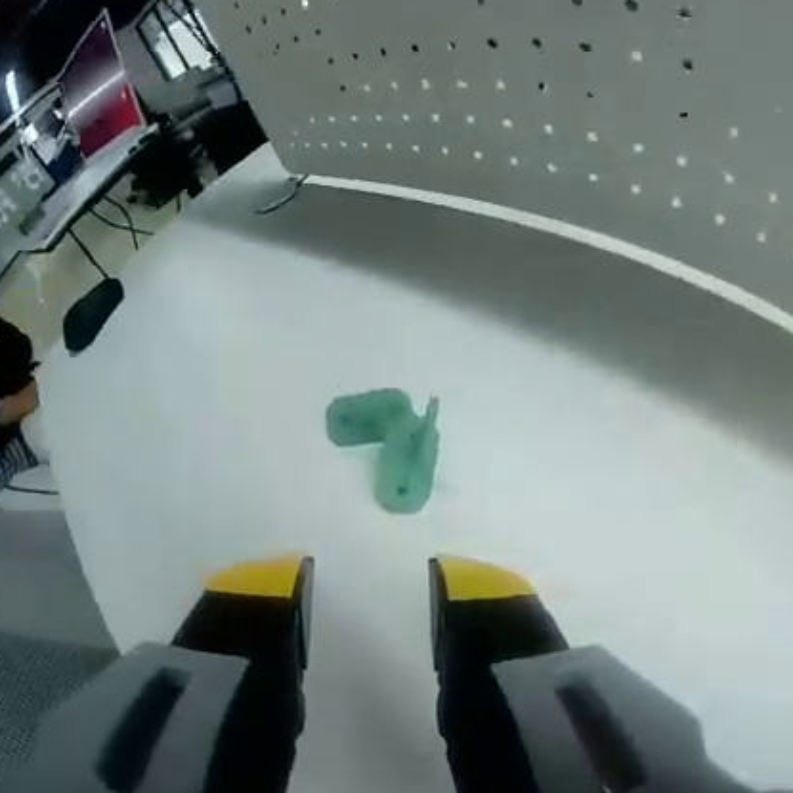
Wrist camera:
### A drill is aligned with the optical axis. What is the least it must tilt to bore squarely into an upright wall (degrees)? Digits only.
55

